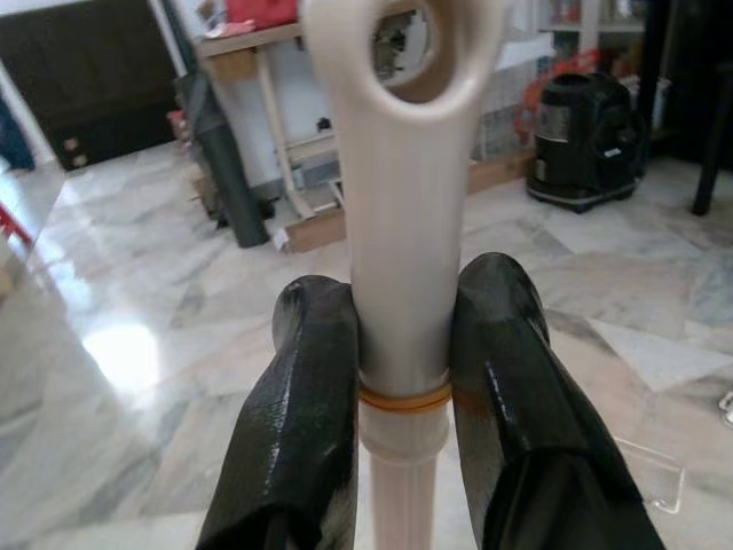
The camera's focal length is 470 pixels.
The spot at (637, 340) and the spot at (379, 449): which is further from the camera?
the spot at (637, 340)
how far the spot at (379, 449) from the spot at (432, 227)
5.7 centimeters
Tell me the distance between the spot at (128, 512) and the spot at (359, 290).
109.3 centimeters
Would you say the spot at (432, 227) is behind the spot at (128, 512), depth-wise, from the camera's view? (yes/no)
no
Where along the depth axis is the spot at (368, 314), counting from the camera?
8.6 centimeters
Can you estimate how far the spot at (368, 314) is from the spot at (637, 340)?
119.0 centimeters
